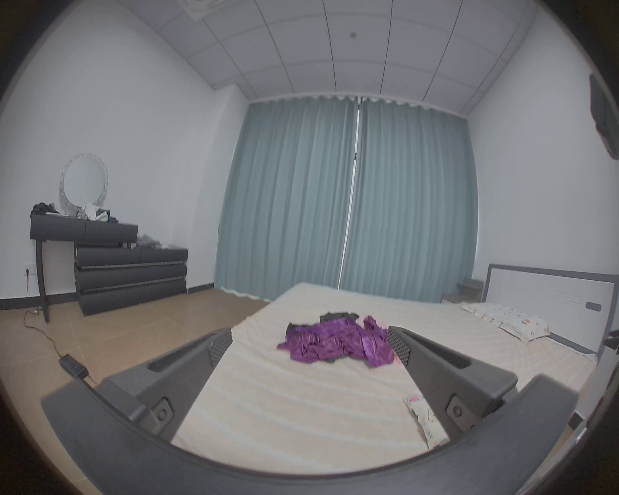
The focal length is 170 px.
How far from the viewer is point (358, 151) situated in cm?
177.1

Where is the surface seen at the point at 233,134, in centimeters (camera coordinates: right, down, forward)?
(-106.2, -161.1, 198.0)

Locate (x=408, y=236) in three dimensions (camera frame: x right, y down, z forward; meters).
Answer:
(1.109, -0.124, 1.675)

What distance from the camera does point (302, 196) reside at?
1.90 meters

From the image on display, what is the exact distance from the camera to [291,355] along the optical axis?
49.1 centimetres

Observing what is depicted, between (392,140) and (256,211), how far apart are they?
1910 millimetres

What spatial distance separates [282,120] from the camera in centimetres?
197.7

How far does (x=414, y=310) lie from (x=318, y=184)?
1588 mm

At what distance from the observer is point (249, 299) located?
1.97 m

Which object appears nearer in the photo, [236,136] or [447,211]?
[447,211]

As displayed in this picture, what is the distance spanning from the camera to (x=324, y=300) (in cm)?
116.5

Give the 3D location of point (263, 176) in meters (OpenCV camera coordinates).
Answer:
(-0.580, -0.908, 2.006)

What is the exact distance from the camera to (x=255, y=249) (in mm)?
2003

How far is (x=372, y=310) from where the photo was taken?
3.458 feet

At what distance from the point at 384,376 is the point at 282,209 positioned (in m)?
1.83

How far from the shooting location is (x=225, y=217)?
209.2 centimetres

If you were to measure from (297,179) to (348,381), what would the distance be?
1952 mm

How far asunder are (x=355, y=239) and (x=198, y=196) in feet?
6.13

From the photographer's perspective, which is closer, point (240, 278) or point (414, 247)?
point (414, 247)

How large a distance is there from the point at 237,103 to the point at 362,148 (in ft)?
6.26

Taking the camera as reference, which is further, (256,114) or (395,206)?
(256,114)
